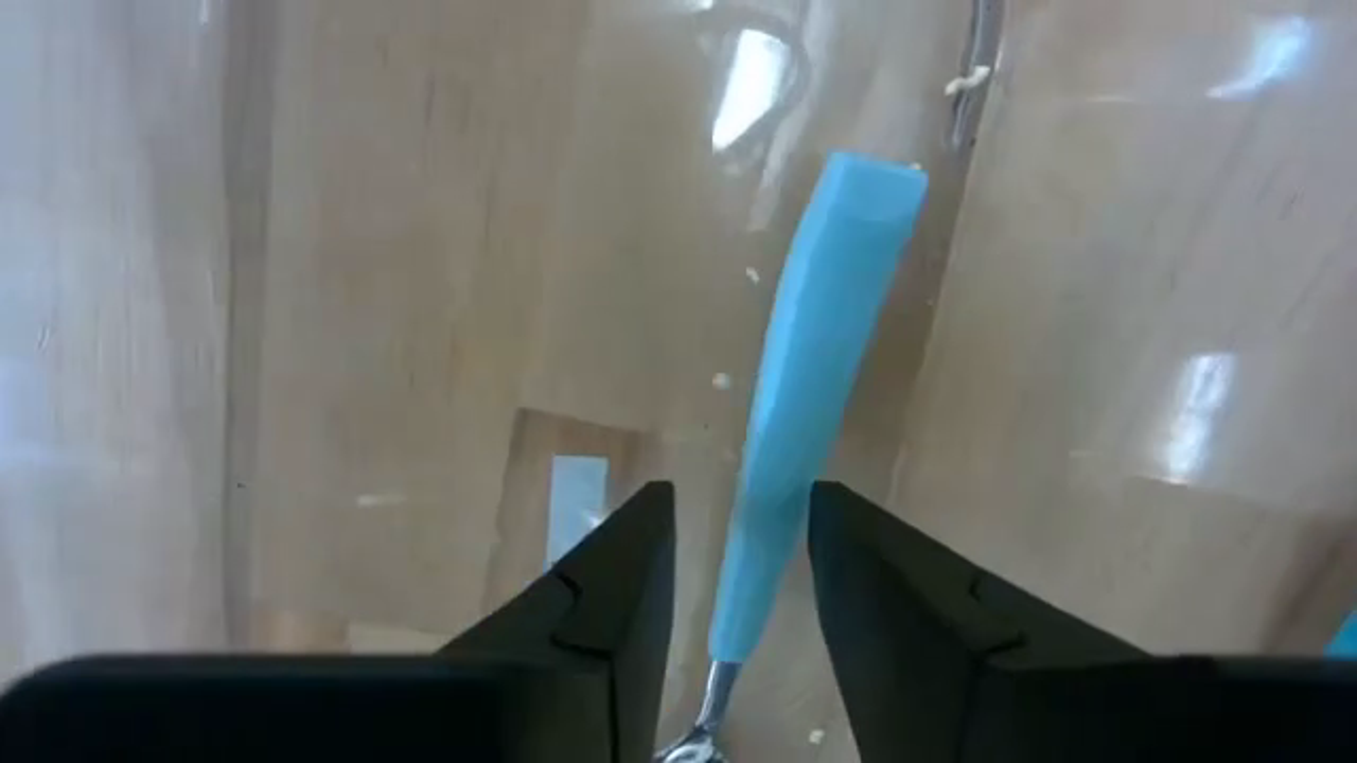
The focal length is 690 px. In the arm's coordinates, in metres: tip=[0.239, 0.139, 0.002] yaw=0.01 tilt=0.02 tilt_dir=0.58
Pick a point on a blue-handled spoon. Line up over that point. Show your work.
Blue-handled spoon: pixel (804, 382)
Going straight down, the gripper lands at: (746, 497)
Offset right in the image ~ 0.009 m
Offset up in the image ~ 0.020 m
Image right, in the arm's axes = (cos(yaw), sin(yaw)) = (cos(0.01), sin(0.01)) = (1.000, 0.010)
Image up, in the arm's axes = (-sin(yaw), cos(yaw)) = (-0.010, 1.000)
Move = offset right * image right + offset up * image up = 0.009 * (1.000, 0.010) + 0.020 * (-0.010, 1.000) = (0.009, 0.020) m
Target = tip + move = (0.239, 0.139) + (0.009, 0.020) = (0.248, 0.159) m
Distance to move = sqrt(0.009**2 + 0.020**2) = 0.022 m
Lined up before moving (within 0.02 m)? 0.022 >= 0.02, so no
